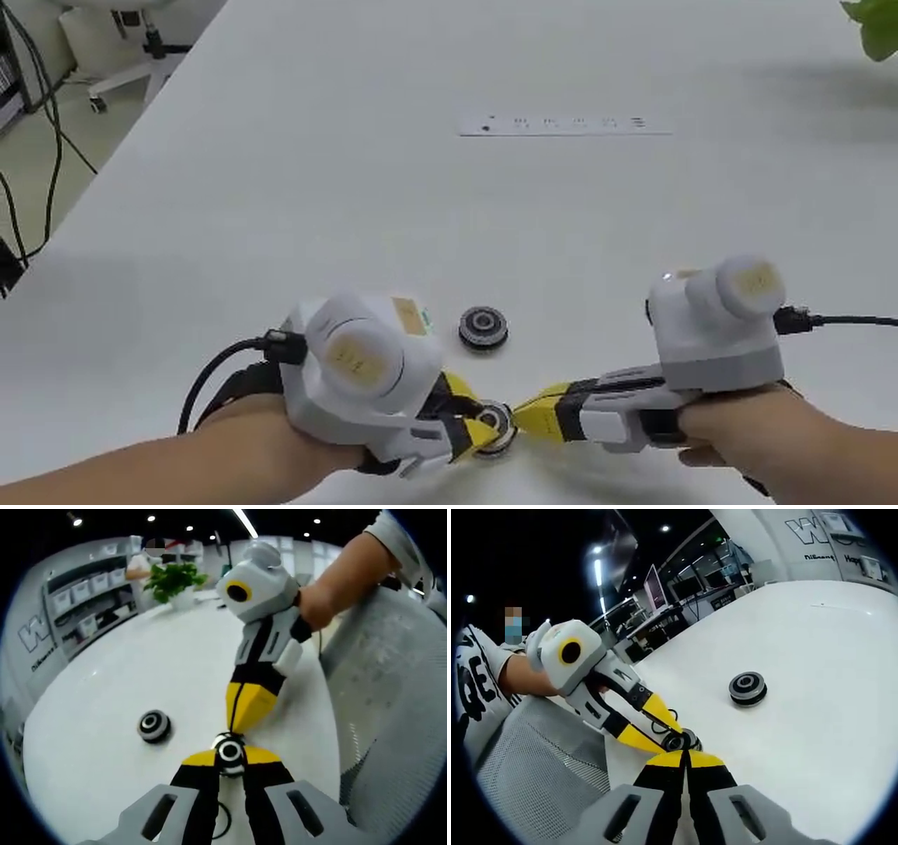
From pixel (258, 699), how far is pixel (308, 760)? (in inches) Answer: I get 3 in.
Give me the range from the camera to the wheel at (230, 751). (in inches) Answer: It's 5 in away.
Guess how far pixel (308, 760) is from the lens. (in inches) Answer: Somewhere near 5 in.
